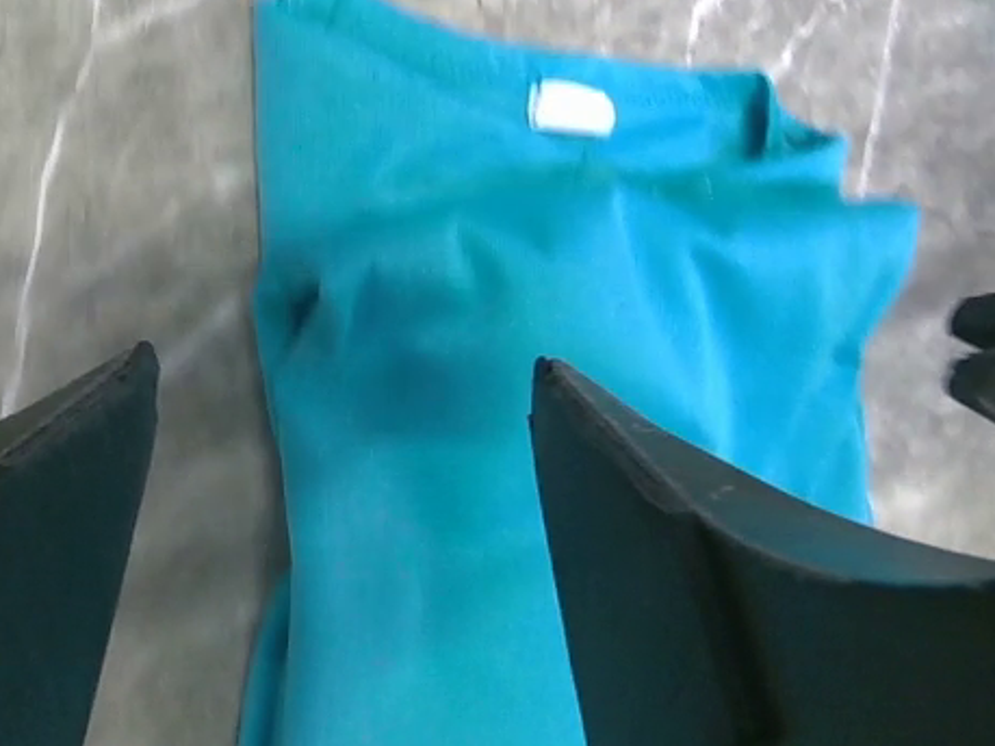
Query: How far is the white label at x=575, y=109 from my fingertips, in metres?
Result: approximately 0.144 m
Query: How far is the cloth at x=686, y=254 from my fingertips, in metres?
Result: approximately 0.125 m
